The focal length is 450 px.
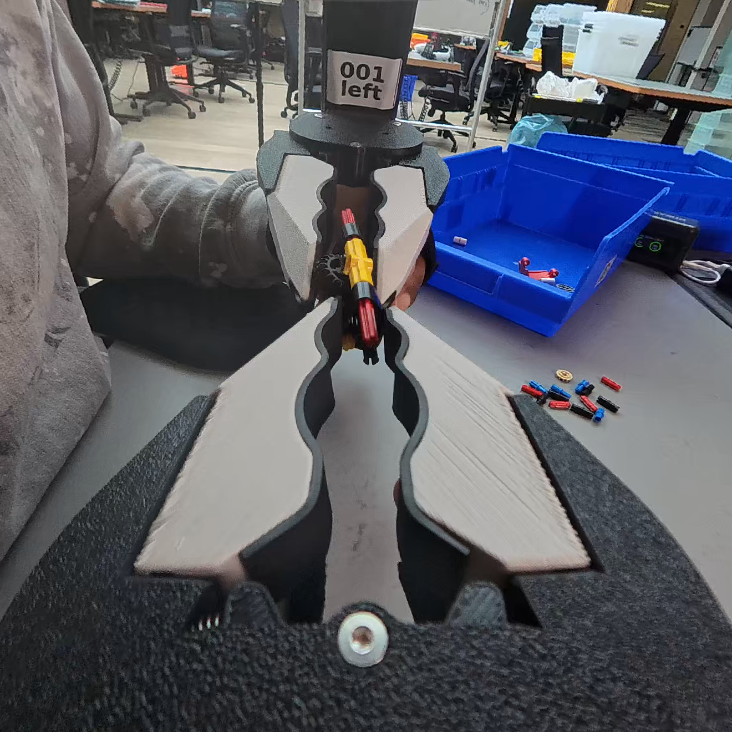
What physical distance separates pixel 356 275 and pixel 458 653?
0.12 metres

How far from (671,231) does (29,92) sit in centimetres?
63.6

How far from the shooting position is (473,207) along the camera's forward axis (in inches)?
23.36

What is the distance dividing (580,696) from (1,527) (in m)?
0.24

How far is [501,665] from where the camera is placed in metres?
0.05

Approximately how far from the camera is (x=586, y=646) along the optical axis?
5.6cm

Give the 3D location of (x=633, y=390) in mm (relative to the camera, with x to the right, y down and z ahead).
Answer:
(216, 18, 362)

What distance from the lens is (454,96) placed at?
3893 mm

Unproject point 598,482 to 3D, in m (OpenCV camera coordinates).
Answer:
(0.040, 0.019, 0.077)

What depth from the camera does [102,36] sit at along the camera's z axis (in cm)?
393.9

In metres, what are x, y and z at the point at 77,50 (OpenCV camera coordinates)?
(-0.200, -0.221, 0.304)

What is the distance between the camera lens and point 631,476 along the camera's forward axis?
0.29 meters

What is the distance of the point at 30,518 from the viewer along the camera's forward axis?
0.745 feet

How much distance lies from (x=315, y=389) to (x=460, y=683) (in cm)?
6.3

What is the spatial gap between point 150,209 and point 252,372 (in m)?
0.32

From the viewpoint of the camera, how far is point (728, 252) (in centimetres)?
65.0

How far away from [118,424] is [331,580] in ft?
0.54

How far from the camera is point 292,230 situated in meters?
0.17
